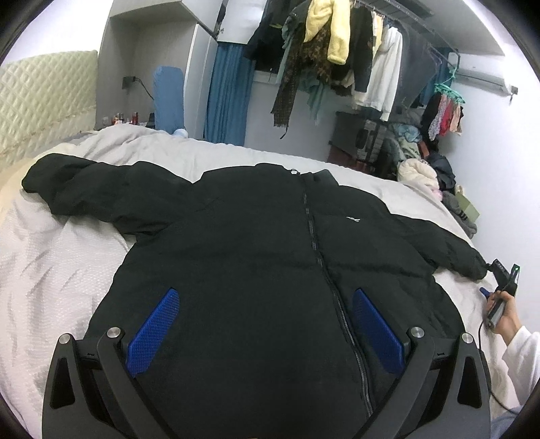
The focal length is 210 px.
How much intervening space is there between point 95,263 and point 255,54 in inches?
72.22

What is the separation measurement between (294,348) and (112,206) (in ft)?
1.135

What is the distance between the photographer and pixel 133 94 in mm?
995

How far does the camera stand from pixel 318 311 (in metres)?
0.225

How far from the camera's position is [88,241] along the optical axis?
0.269 metres

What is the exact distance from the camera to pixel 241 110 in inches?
73.26

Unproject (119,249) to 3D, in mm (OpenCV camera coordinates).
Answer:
(-242, 36, 282)

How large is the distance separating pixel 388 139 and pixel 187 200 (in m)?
2.006

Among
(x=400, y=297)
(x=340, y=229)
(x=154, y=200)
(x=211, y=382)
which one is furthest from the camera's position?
(x=340, y=229)

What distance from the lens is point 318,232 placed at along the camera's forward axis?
1.249ft

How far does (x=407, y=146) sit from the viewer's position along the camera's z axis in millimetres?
1566

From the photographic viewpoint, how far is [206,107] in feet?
5.863

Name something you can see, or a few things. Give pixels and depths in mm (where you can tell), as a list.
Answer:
- black jacket (256, 256): 293 mm
- bed (50, 270)

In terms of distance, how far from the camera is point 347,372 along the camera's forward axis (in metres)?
0.157

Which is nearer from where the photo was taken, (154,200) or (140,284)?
(140,284)

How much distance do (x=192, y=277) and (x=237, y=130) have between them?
6.755 ft

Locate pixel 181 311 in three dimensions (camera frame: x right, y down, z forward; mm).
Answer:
(-92, 92, 200)

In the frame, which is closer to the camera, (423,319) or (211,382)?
(211,382)
